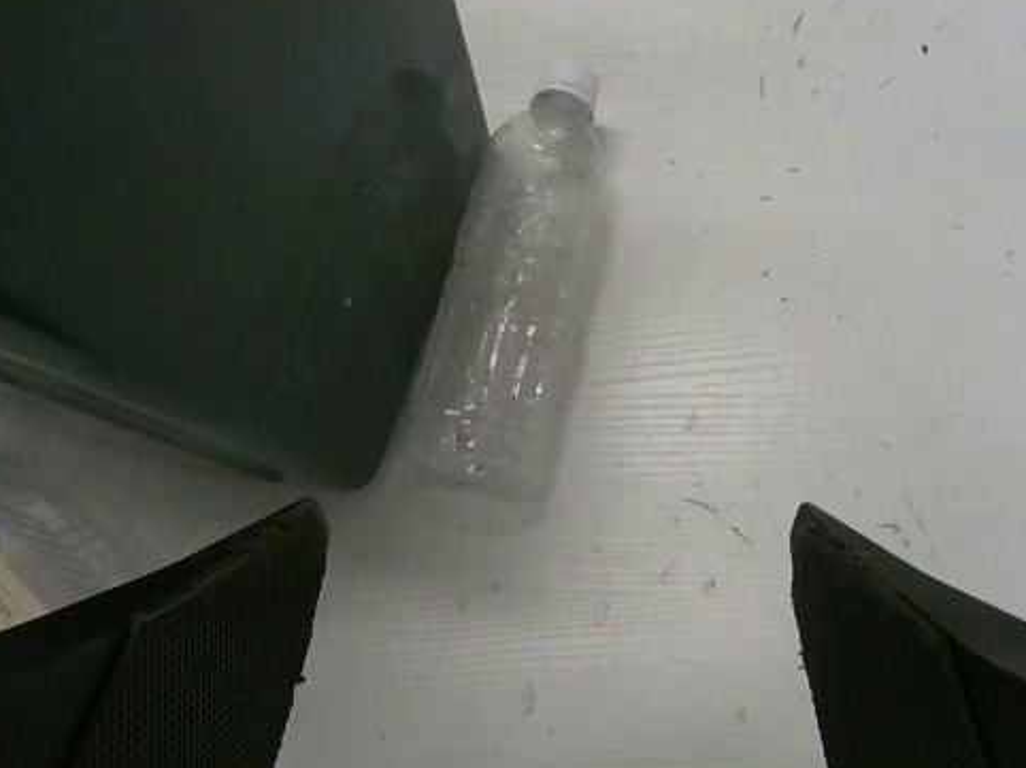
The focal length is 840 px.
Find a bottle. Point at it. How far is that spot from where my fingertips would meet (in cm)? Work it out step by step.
Where the fingertips would meet: pixel (554, 522), depth ≈ 14.9 cm
Bottle: pixel (497, 379), depth ≈ 38.2 cm
Ahead = object depth - fingertip depth = 38.2 - 14.9 = 23.3 cm
Right of the fingertips ≈ -3.6 cm
Down from the fingertips ≈ -3.9 cm
Total distance = √(ahead² + right² + down²) = √(23.3² + (-3.6)² + (-3.9)²) = 23.9 cm
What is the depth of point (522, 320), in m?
0.388
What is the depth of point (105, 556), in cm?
41.0
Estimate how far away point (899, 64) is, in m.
0.430
